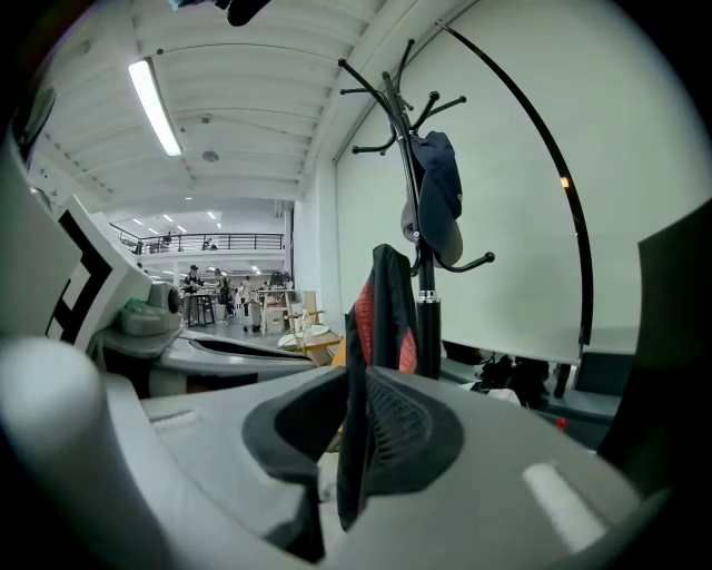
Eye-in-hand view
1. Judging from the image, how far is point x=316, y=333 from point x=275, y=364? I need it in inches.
48.6 in.
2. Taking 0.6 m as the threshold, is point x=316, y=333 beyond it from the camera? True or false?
True.
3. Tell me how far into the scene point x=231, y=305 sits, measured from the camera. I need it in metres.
3.599 m.
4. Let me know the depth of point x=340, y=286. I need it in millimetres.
1770 mm.
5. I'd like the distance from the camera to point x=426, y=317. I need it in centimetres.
30.6 cm.
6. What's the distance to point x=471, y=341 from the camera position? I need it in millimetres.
562 mm.
